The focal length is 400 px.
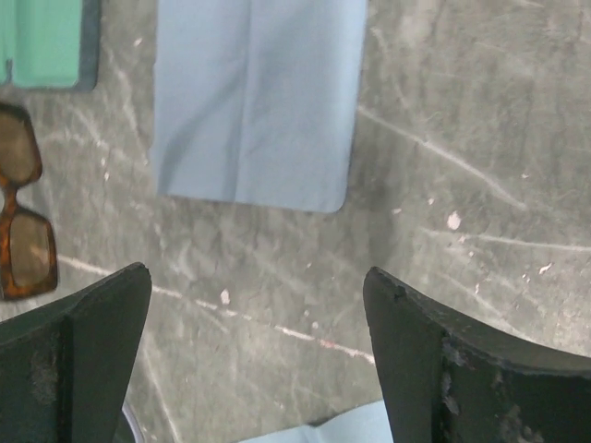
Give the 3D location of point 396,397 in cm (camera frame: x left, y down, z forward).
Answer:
(-2.8, 4.9, 11.2)

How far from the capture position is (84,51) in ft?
0.840

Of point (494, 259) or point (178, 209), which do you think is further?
point (178, 209)

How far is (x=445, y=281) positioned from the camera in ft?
0.698

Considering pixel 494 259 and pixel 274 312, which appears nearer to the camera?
pixel 494 259

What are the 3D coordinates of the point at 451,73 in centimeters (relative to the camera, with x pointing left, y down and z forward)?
(-7.8, -7.4, 20.4)

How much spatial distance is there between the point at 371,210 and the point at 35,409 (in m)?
0.179

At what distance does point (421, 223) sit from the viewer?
214mm

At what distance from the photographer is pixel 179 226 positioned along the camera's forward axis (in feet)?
0.852

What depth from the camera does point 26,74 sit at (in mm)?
271

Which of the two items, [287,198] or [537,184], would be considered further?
[287,198]

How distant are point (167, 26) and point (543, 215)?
241 millimetres

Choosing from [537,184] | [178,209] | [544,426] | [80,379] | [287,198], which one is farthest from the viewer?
[178,209]

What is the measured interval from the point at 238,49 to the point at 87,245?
0.177 m

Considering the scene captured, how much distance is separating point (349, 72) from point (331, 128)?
3.1cm

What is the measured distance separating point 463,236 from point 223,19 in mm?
185

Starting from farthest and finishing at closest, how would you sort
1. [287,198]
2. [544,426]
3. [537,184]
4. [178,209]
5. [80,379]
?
1. [178,209]
2. [287,198]
3. [537,184]
4. [80,379]
5. [544,426]

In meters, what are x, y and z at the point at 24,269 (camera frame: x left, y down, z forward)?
(0.193, 0.034, 0.270)

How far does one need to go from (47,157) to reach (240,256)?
0.175 m

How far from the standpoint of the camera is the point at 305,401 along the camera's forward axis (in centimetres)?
24.2

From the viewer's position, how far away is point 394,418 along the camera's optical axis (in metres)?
0.114

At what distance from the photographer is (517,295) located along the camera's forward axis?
20.3 centimetres

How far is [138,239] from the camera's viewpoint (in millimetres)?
271
